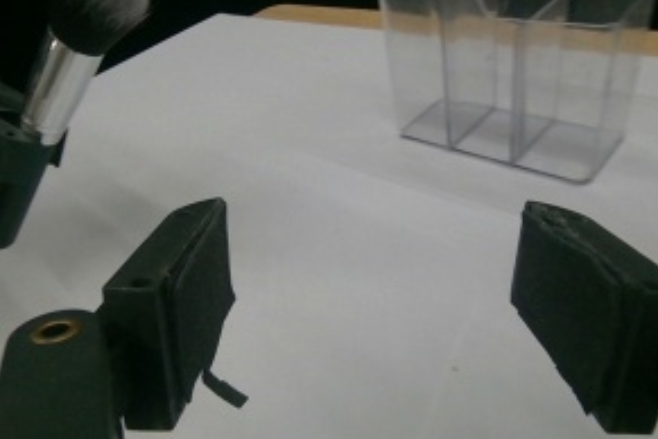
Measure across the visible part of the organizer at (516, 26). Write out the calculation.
Actual size ≈ 13.0 cm
Edge pixels: (390, 66), (636, 66)
Size in pixels = 636 - 390 = 246 px
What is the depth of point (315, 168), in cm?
32.6
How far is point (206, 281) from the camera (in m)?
0.09
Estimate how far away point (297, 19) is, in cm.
63.5
